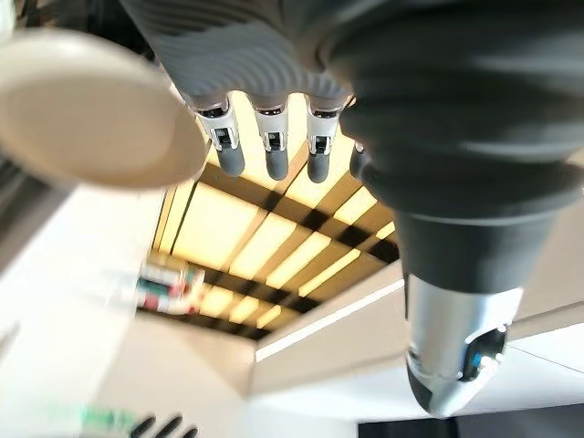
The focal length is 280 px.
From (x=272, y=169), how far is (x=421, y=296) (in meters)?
0.11

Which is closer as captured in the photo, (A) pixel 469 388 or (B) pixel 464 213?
(B) pixel 464 213

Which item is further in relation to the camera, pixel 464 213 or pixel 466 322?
pixel 466 322

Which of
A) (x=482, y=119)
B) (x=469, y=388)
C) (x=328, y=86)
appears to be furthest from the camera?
(x=469, y=388)

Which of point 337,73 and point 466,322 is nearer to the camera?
point 337,73

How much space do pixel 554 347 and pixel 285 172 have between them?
2.555 ft

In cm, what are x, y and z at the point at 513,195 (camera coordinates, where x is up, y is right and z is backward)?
(0.9, 4.7, -6.3)

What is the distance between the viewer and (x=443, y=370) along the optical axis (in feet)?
0.39

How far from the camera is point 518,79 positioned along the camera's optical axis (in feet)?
0.18

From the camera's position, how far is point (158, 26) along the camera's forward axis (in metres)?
0.07

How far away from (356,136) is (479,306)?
0.07m

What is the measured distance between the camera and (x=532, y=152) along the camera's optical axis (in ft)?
0.21

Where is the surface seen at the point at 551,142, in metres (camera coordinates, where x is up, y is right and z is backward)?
(0.020, 0.054, -0.061)

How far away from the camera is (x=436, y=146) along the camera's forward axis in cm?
6.1

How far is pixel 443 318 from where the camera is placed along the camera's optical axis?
0.10 metres

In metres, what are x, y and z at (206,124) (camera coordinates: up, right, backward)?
(0.050, -0.041, -0.128)

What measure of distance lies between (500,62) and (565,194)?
32 millimetres

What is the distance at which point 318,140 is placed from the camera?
0.15 m

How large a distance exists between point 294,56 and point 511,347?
2.635ft

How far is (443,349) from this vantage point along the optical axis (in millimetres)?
112

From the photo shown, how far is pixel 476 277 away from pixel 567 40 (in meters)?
0.06

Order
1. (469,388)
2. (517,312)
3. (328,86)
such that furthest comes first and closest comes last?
(517,312) > (469,388) > (328,86)

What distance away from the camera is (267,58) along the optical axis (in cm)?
8.0
